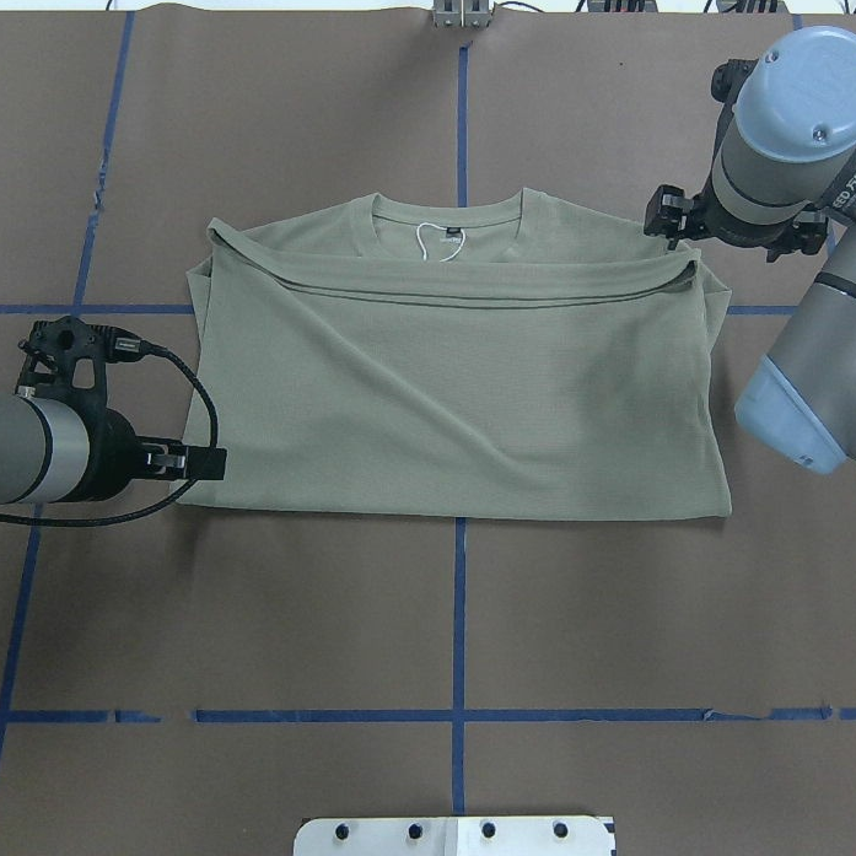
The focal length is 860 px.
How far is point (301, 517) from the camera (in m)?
0.82
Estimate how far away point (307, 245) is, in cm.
91.9
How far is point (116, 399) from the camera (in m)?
0.86
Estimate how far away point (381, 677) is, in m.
0.77
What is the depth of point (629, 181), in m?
0.96
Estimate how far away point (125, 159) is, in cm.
95.9
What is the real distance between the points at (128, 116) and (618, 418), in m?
0.65
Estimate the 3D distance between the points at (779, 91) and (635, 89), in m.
0.55
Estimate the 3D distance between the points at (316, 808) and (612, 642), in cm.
29.4
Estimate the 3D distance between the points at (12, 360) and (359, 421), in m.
0.36
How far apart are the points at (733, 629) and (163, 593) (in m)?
0.53
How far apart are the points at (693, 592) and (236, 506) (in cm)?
43.8
